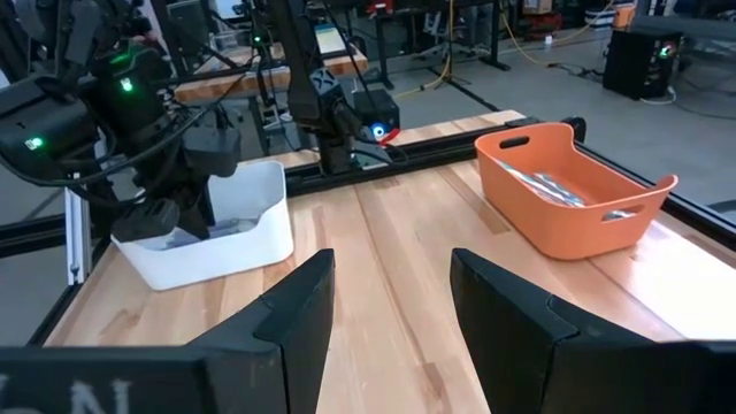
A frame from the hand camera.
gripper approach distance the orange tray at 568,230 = 0.244 metres
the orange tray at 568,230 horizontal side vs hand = right
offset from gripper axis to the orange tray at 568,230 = right 0.193 metres, down 0.100 metres
